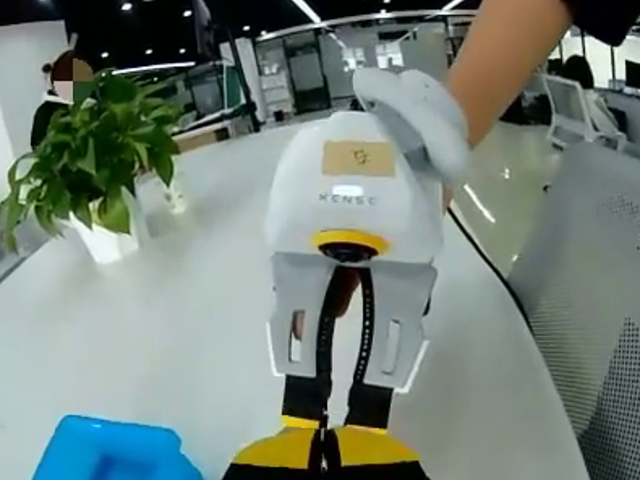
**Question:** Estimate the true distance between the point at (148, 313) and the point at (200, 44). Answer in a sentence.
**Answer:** The point at (200, 44) lies at a distance from the point at (148, 313) of about 161.3cm.

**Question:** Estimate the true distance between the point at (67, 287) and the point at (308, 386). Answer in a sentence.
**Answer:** The point at (308, 386) lies at a distance from the point at (67, 287) of about 59.9cm.

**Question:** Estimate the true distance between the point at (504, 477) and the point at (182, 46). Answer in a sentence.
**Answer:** The point at (182, 46) lies at a distance from the point at (504, 477) of about 595.0cm.

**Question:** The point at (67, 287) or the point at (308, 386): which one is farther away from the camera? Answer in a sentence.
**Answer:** From the camera's viewpoint, the farther of the point at (67, 287) and the point at (308, 386) is the point at (67, 287).

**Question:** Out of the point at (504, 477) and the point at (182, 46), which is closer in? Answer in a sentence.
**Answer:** Between the point at (504, 477) and the point at (182, 46), the one that comes first in depth is the point at (504, 477).

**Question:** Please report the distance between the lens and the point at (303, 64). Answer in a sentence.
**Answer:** The point at (303, 64) has a depth from the camera of 505.8cm.

